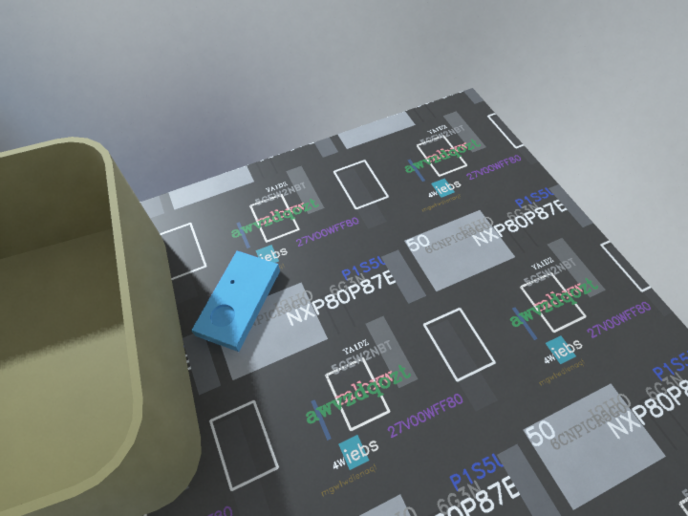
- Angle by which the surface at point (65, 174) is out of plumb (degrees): 0 deg
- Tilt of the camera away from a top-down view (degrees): 31 deg
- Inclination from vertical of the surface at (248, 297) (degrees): 90 deg
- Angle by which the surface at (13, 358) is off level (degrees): 0 deg
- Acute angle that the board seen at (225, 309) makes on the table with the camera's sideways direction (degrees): 70 deg
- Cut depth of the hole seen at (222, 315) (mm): 5 mm
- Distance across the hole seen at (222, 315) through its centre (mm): 23 mm
